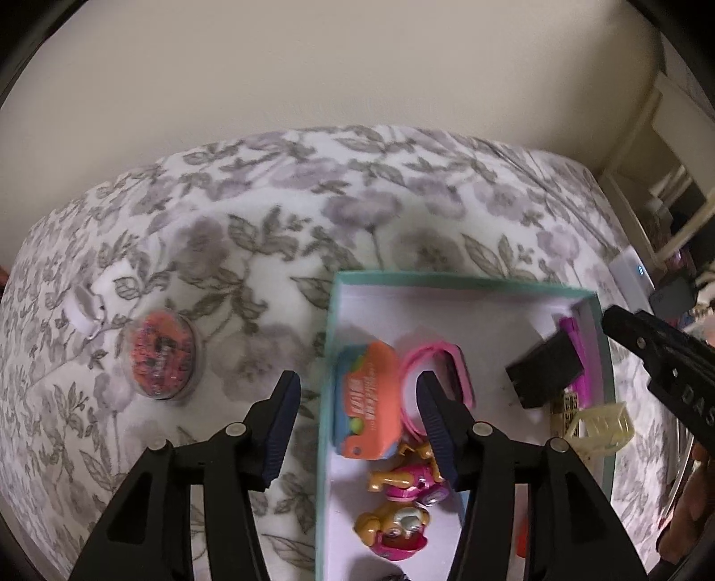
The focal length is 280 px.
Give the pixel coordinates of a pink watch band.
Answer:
[439, 373]

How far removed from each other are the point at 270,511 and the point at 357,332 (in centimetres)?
14.4

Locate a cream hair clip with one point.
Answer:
(603, 427)

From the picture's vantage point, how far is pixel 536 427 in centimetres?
16.1

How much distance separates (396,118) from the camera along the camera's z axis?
299 mm

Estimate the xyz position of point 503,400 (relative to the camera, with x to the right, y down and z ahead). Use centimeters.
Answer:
(10.7, 6.8, 17.0)

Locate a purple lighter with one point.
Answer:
[585,377]

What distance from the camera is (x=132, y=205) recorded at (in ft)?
0.83

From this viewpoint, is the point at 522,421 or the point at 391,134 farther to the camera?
the point at 391,134

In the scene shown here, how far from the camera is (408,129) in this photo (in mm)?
290

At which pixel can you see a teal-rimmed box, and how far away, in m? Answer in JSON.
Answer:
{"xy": [446, 281], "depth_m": 0.184}

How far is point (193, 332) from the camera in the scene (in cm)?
17.7

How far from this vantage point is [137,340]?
15.5 centimetres

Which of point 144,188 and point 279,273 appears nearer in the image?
point 279,273

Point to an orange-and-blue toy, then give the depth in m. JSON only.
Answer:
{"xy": [366, 402], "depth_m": 0.148}

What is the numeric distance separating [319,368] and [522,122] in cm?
42.9

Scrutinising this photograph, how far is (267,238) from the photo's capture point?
223 mm

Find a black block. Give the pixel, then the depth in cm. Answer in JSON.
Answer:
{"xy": [543, 375], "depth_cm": 15.1}

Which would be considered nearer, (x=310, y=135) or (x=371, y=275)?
(x=371, y=275)

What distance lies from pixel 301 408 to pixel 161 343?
0.11m

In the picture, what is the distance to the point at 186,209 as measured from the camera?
0.796 feet

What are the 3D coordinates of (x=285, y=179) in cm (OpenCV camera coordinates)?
(-7.2, -12.9, 25.2)

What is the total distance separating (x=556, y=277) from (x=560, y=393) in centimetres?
12.3
